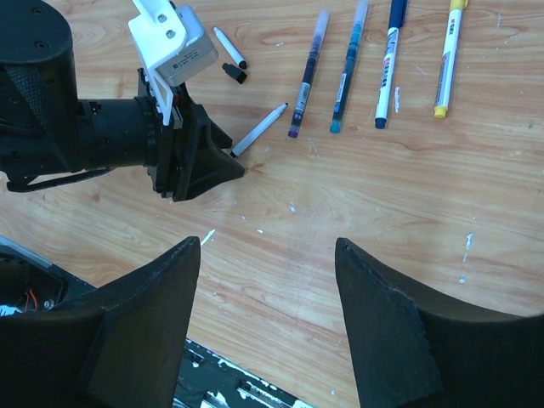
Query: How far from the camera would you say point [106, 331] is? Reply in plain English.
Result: The depth of point [106, 331] is 6.4 cm.
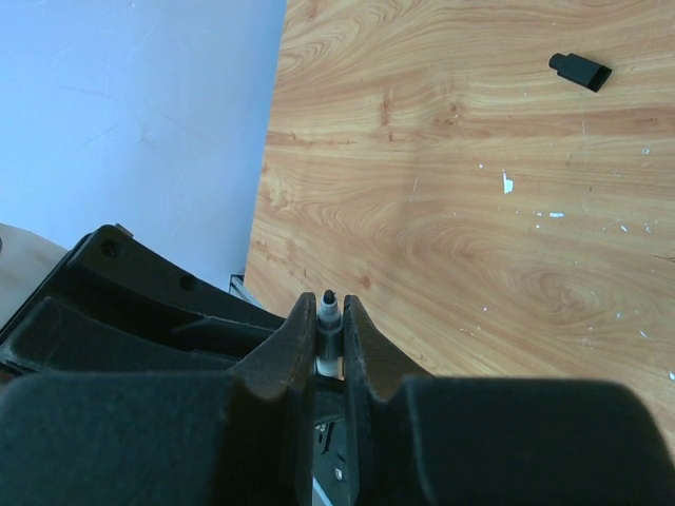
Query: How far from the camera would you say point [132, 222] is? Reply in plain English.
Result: The depth of point [132, 222] is 66.2 cm.
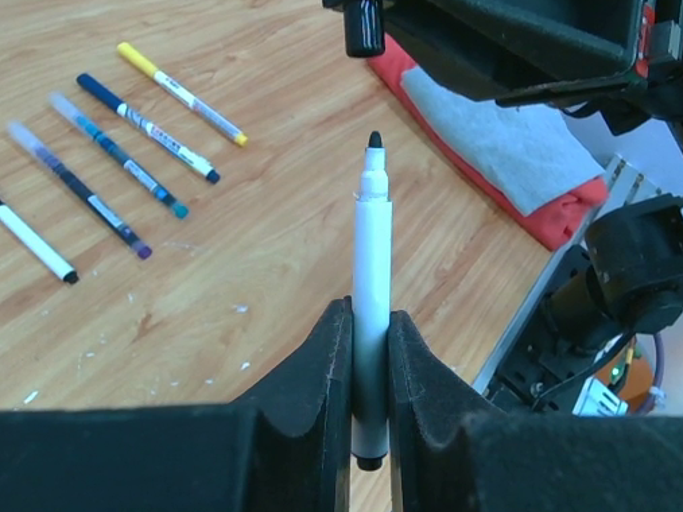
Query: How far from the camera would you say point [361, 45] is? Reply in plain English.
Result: The depth of point [361, 45] is 11.3 cm.
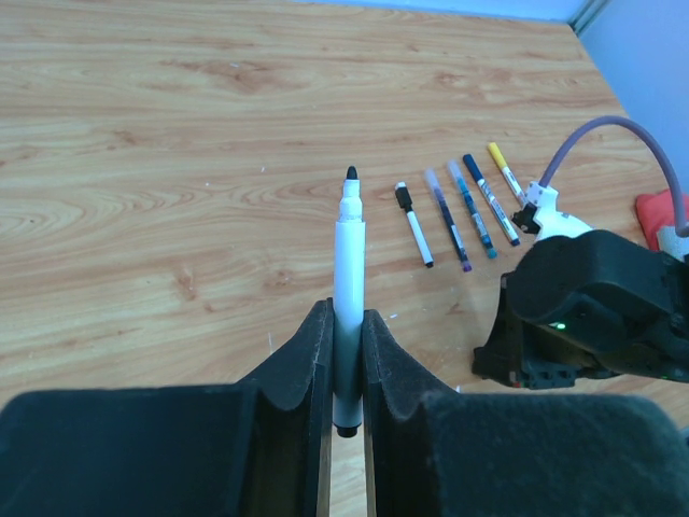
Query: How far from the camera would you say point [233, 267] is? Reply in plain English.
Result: The depth of point [233, 267] is 41.7 cm.
